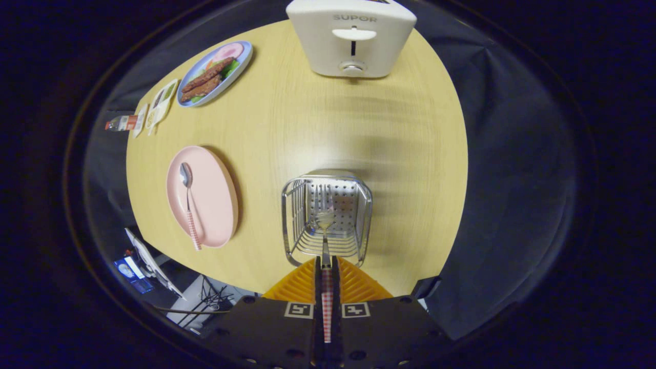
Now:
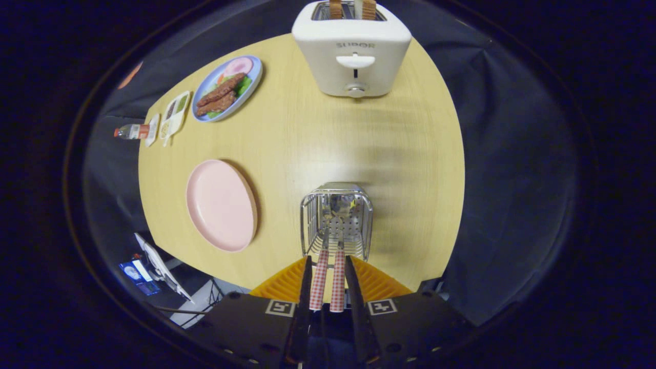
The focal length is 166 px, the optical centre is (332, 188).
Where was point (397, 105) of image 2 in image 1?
[397, 90]
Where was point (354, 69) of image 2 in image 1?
[353, 42]
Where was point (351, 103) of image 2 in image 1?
[346, 85]
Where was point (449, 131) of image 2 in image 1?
[452, 122]
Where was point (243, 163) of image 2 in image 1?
[225, 150]
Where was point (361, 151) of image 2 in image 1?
[356, 137]
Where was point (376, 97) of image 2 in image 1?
[375, 79]
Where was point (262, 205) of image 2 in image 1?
[243, 197]
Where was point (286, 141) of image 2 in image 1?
[272, 125]
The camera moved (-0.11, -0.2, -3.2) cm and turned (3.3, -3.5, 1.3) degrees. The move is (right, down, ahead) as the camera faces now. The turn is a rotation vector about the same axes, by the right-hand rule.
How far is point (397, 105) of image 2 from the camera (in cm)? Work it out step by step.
In image 1: (397, 90)
Lens distortion: too large to triangulate
Depth ≈ 24.0 cm
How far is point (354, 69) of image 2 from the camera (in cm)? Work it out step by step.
In image 1: (353, 42)
Lens distortion: too large to triangulate
Depth ≈ 15.1 cm
